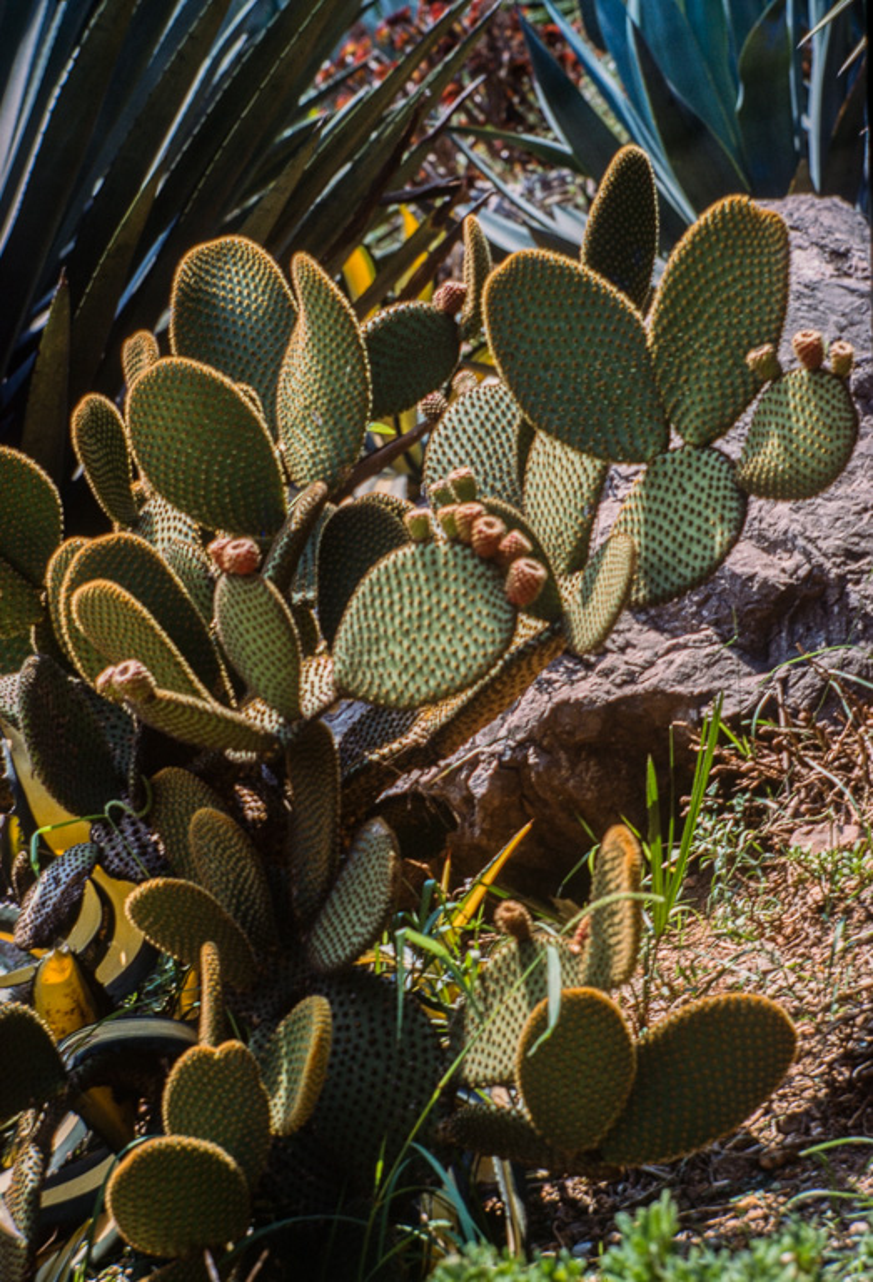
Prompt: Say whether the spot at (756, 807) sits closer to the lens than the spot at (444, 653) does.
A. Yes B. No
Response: B. No

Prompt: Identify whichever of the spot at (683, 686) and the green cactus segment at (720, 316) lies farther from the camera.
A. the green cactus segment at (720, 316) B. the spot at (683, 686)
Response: B. the spot at (683, 686)

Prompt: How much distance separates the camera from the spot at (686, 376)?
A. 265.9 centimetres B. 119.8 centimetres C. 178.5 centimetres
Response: B. 119.8 centimetres

